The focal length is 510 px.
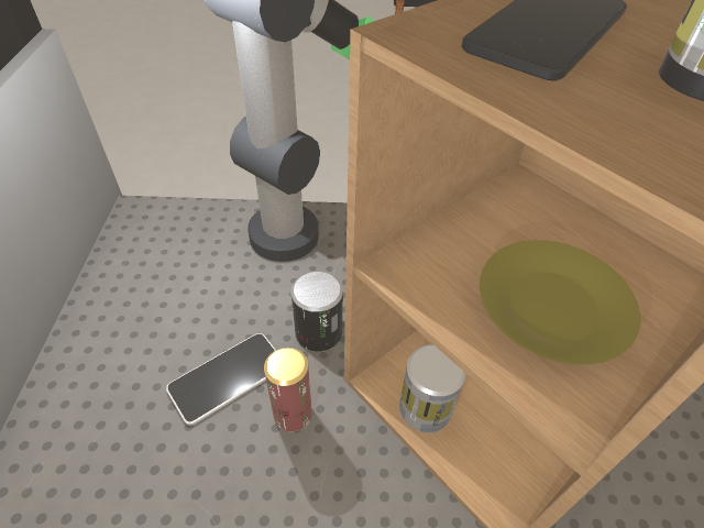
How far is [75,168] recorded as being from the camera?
86.2cm

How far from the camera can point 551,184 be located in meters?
0.661

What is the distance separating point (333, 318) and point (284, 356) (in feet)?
0.420

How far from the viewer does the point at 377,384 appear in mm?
740

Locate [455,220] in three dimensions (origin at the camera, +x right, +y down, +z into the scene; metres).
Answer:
(0.125, -0.052, 0.610)

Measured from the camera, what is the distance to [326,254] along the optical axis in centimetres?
92.7

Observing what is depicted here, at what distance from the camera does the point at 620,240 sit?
0.593 meters

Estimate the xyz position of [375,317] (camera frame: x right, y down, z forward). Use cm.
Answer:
(3.1, 7.0, 67.3)

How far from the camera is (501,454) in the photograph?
67.3cm

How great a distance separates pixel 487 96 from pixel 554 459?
0.538 m

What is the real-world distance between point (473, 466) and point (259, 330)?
37.6cm

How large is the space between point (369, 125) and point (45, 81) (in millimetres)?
597

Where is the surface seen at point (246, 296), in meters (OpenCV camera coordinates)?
(-0.175, 0.054, 0.859)

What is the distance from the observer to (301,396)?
2.100ft

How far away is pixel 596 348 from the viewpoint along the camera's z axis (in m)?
0.476

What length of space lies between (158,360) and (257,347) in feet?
0.481

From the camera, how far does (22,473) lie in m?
0.661

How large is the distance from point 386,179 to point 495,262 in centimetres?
15.0
